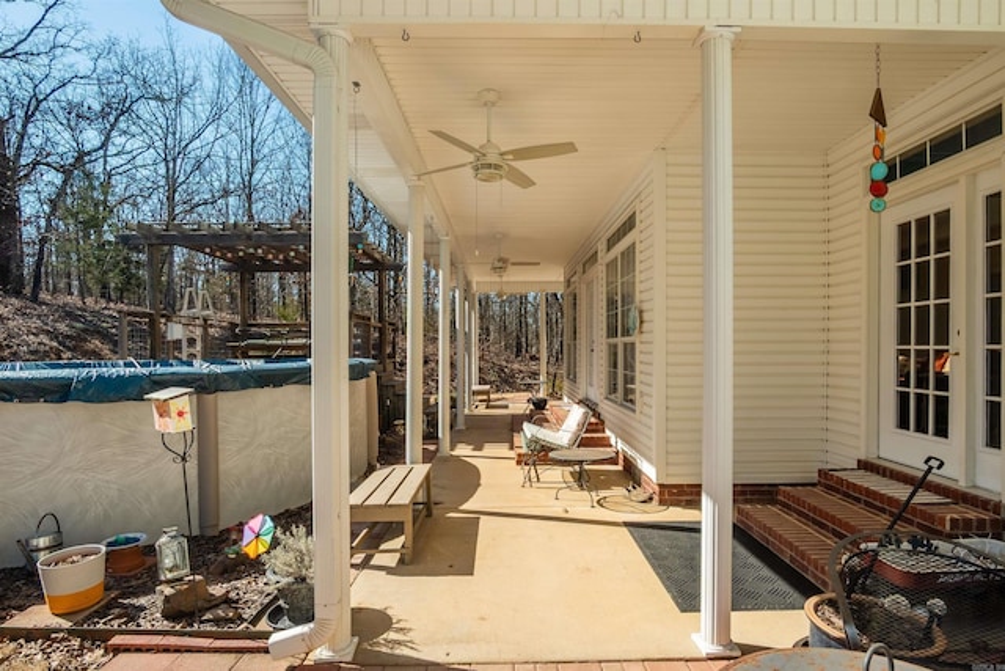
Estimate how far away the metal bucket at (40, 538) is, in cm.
342.4
